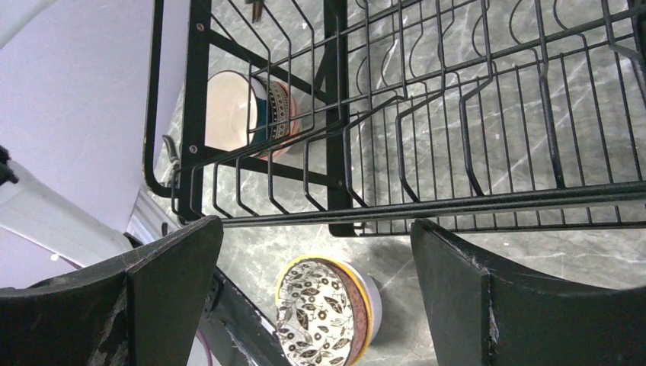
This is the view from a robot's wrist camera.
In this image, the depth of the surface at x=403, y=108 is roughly 16.0 inches.
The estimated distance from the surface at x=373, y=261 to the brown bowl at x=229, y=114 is 10.1 inches.
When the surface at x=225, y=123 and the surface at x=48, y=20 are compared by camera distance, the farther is the surface at x=48, y=20.
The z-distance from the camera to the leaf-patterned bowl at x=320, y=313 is 15.2 inches.
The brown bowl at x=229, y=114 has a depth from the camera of 16.5 inches.
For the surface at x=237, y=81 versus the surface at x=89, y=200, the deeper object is the surface at x=89, y=200.
